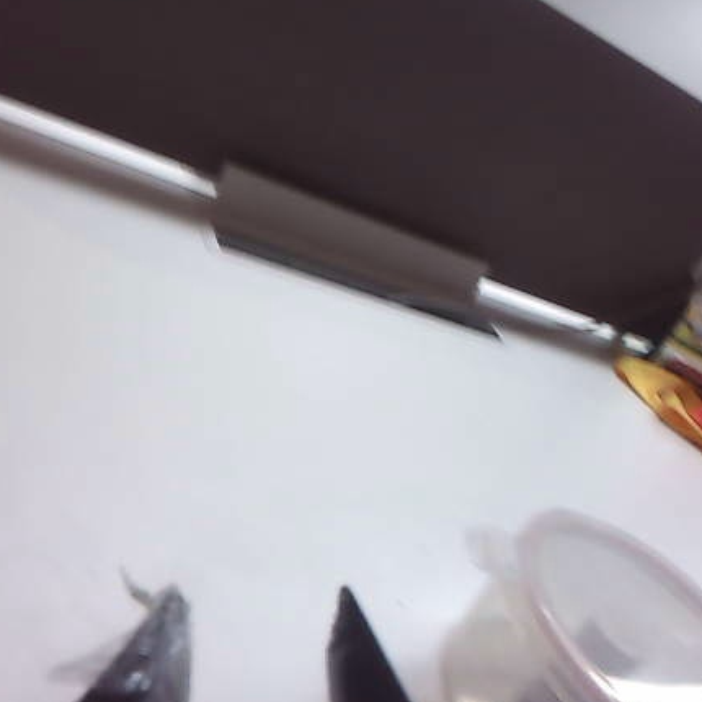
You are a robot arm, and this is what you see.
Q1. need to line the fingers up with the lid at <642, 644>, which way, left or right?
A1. Right.

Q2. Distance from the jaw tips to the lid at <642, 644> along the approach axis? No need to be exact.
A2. 0.19 meters.

